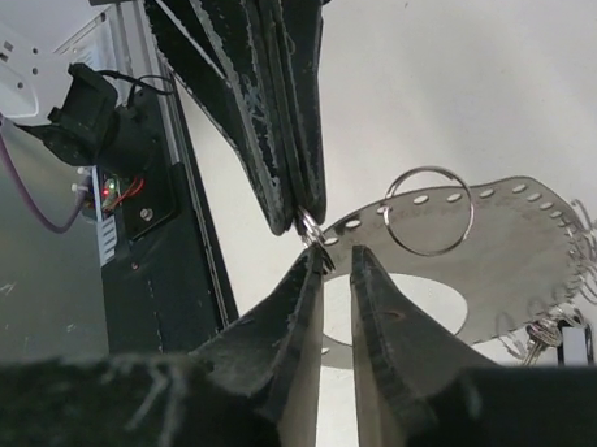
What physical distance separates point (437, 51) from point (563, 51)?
0.364 feet

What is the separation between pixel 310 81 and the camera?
0.135 m

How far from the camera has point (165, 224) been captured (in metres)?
0.602

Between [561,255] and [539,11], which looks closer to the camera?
[561,255]

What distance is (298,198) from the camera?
0.144 m

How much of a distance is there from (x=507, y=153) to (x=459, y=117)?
0.056 metres

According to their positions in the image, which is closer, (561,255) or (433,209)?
(433,209)

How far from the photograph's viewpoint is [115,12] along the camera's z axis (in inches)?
32.00

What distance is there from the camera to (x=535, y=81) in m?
0.438

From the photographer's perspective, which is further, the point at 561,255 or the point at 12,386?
the point at 561,255

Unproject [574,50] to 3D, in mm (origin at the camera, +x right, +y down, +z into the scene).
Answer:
(222, -140, 428)

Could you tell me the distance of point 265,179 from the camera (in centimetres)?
14.1

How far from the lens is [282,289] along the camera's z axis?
0.366ft

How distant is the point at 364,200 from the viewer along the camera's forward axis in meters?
0.485

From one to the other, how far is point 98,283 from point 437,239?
54.5 cm

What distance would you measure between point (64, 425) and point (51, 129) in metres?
0.580

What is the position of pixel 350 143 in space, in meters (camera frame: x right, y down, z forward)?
(0.049, -0.074, 0.514)

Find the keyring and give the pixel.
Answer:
(471,217)
